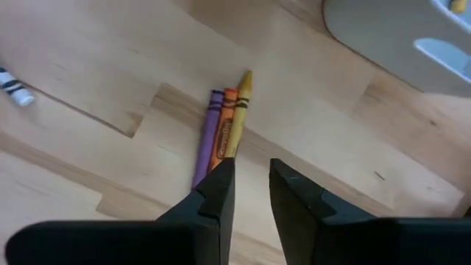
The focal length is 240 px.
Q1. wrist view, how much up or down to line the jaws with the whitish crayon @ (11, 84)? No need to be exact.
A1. Up: 0.03 m.

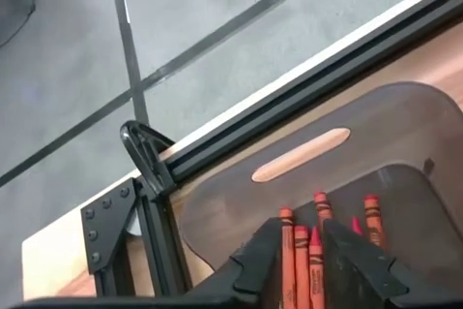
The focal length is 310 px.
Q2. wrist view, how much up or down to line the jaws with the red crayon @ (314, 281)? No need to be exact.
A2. Down: 0.07 m.

